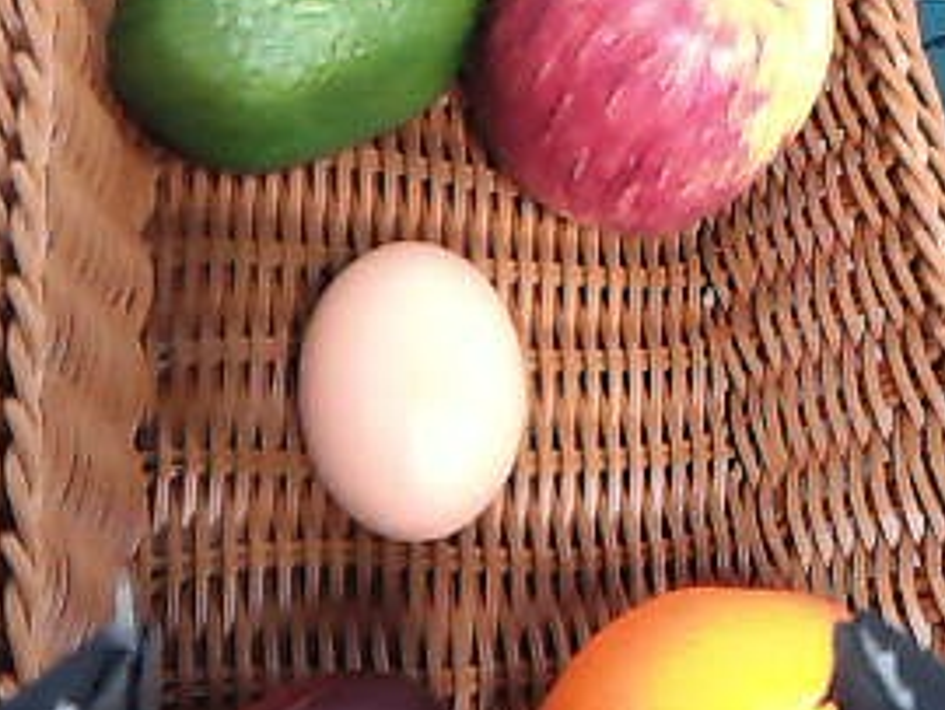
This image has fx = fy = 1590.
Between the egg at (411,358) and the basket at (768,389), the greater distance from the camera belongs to the basket.
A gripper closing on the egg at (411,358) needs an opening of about 4.3 cm.
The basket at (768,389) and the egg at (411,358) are 9.3 cm apart.
